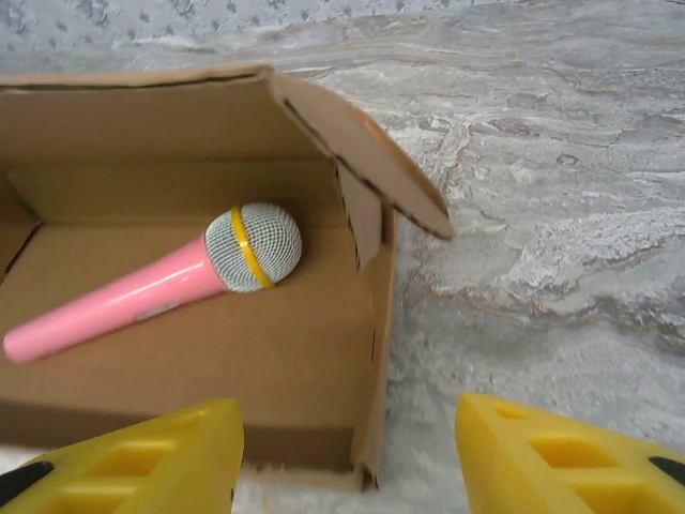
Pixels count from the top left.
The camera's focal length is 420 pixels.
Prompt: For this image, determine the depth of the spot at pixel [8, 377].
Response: 9.6 in

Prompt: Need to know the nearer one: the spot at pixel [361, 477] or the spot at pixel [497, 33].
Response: The spot at pixel [361, 477]

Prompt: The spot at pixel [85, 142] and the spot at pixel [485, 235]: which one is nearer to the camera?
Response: The spot at pixel [85, 142]

